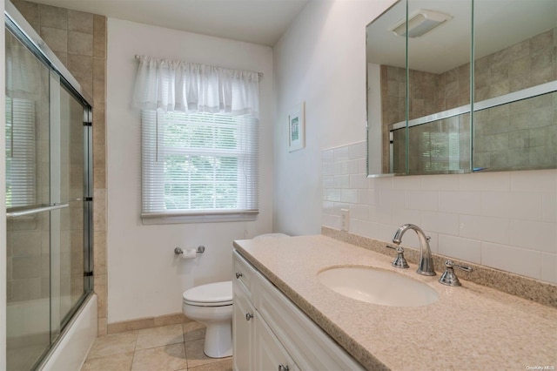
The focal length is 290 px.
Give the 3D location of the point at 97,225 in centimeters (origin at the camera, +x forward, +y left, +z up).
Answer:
(222, 141, -31)

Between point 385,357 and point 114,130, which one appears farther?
point 114,130

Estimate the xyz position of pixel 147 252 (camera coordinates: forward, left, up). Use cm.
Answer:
(236, 108, -56)

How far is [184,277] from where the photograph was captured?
246 centimetres

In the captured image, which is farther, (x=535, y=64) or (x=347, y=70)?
(x=347, y=70)

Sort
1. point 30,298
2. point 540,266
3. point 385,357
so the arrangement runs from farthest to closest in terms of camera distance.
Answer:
point 30,298, point 540,266, point 385,357

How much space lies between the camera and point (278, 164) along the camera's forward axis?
2627 mm

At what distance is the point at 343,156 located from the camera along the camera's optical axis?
64.8 inches

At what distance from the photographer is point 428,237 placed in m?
1.11

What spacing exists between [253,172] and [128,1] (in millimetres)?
1600

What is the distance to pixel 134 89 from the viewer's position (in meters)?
2.29

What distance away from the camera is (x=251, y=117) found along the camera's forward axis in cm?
265

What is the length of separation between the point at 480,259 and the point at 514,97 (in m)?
0.51

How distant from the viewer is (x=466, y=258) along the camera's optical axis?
38.4 inches

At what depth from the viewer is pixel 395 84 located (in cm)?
129

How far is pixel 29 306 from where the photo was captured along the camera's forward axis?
4.82 feet

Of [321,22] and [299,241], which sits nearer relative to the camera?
[299,241]

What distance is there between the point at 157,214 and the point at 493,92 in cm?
227

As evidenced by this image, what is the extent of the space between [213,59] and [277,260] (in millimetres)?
2056

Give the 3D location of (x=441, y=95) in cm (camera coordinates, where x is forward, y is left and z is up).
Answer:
(107, -61, 34)

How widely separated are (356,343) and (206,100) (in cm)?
228

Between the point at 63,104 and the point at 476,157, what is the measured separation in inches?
87.2

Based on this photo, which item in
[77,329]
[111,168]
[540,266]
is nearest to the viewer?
[540,266]
